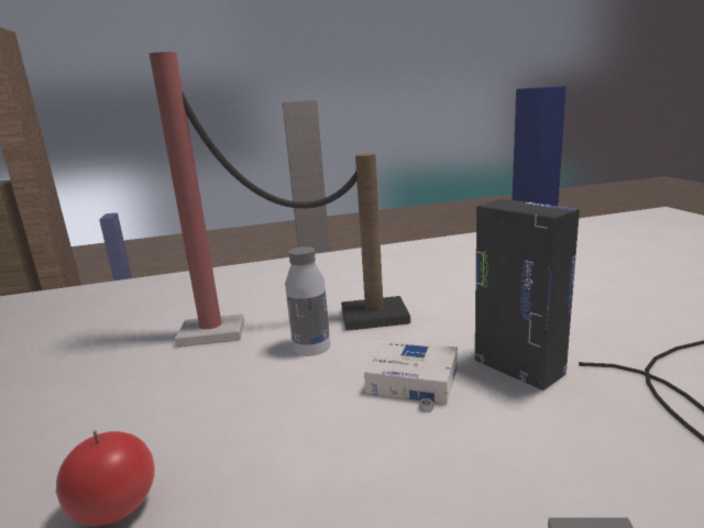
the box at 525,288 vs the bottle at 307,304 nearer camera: the box
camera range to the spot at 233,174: 599 millimetres
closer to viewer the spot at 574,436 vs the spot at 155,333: the spot at 574,436
